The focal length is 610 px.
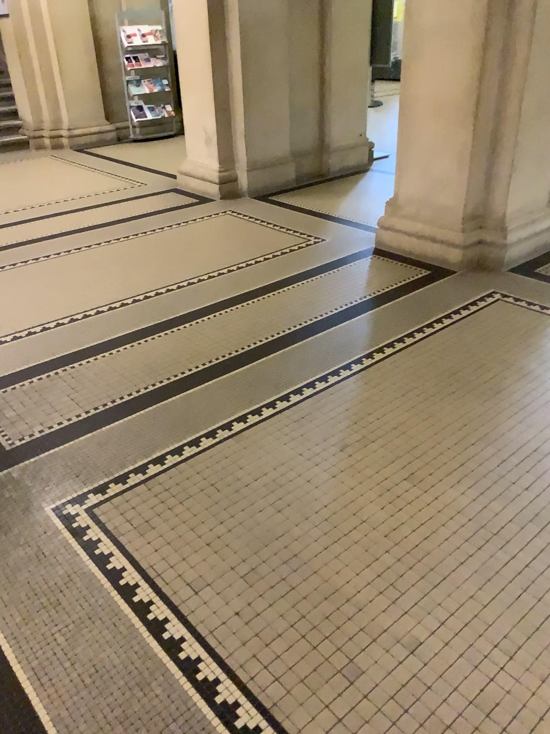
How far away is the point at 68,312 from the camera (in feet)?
11.6

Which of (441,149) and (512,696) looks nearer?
(512,696)

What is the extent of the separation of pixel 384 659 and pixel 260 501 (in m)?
0.68

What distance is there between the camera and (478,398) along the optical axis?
102 inches

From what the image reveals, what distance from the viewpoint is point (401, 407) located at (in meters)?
2.57

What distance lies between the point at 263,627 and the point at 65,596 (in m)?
0.59

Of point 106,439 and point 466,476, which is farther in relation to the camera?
point 106,439

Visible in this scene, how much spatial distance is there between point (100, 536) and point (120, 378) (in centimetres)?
102

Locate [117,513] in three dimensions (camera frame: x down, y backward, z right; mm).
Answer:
(520, -2055, -528)

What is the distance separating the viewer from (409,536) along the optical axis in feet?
6.33

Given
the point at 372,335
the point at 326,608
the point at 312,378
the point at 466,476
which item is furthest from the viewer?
the point at 372,335

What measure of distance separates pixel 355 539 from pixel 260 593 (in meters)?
0.36

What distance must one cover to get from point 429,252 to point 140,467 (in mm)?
2595

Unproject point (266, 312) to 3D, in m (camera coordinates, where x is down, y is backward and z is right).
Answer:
(-0.26, -3.47, -0.04)

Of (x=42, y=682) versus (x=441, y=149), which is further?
(x=441, y=149)

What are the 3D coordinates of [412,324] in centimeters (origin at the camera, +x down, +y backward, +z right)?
(-19, -328, 75)

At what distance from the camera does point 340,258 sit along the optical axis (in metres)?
4.22

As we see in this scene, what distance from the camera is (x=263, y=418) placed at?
2.53 m

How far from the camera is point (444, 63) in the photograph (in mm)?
3594

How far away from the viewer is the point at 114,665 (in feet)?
5.15

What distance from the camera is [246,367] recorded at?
292 cm

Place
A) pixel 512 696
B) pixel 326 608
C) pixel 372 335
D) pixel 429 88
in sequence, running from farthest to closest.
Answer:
pixel 429 88, pixel 372 335, pixel 326 608, pixel 512 696

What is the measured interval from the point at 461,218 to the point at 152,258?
2.12 m
